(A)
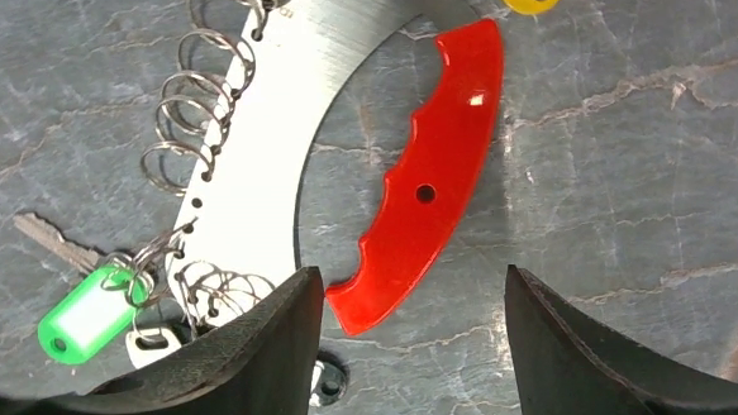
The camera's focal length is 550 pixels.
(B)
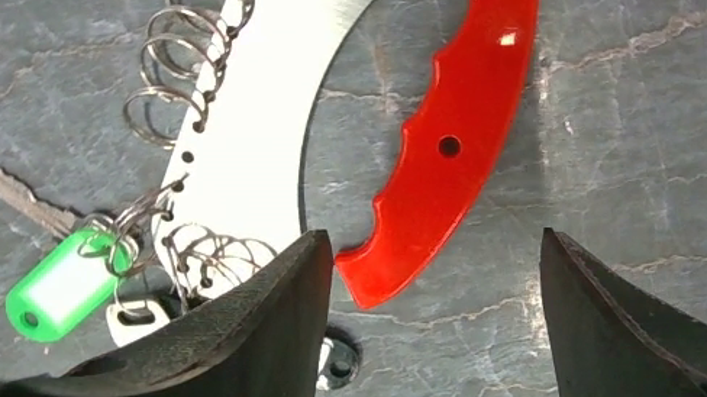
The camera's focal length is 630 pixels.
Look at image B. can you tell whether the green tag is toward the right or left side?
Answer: Left
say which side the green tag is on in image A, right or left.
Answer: Left
